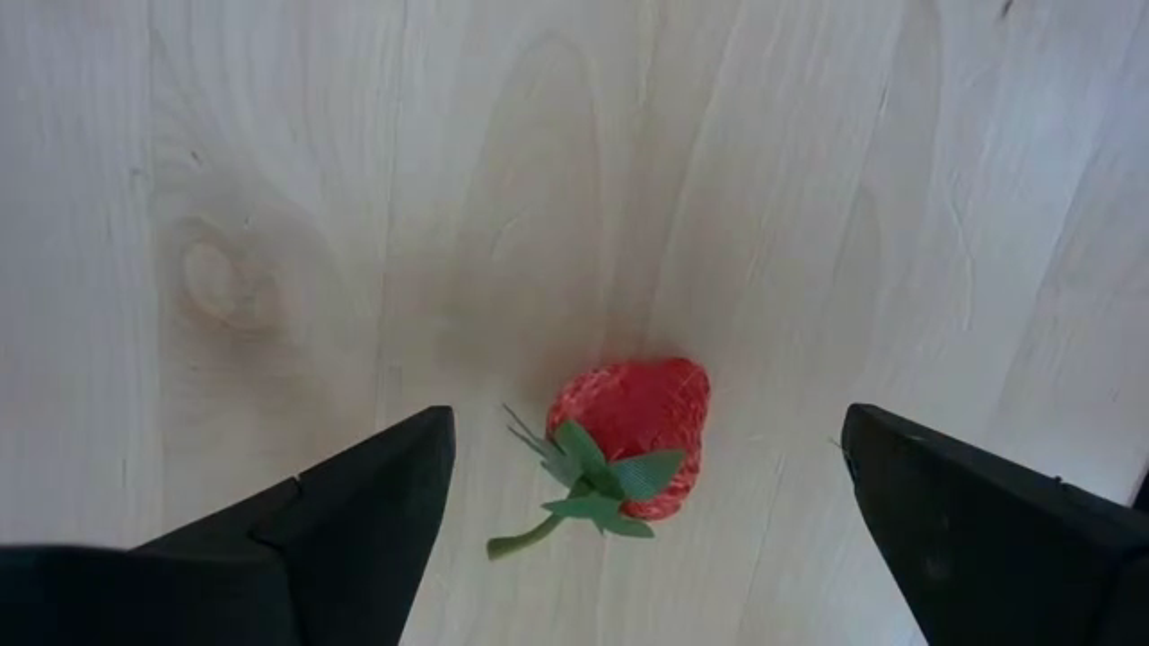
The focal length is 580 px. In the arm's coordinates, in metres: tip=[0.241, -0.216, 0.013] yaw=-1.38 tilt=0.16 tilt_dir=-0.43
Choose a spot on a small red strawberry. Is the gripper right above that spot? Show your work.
Small red strawberry: at (625, 440)
Where the gripper would land: (633, 430)
Error right in the image ~ -0.002 m
Error up in the image ~ -0.001 m
Image right, in the arm's axes = (cos(yaw), sin(yaw)) = (cos(-1.38), sin(-1.38)) = (0.190, -0.982)
Image up, in the arm's axes = (-sin(yaw), cos(yaw)) = (0.982, 0.190)
Move = error right * image right + error up * image up = -0.002 * (0.190, -0.982) + (-0.001) * (0.982, 0.190) = (-0.001, 0.002) m
New position = tip + move = (0.241, -0.216) + (-0.001, 0.002) = (0.240, -0.214) m
Distance to move = sqrt((-0.001)**2 + 0.002**2) = 0.002 m
Lined up (within 0.02 m)? 0.002 < 0.02, so yes
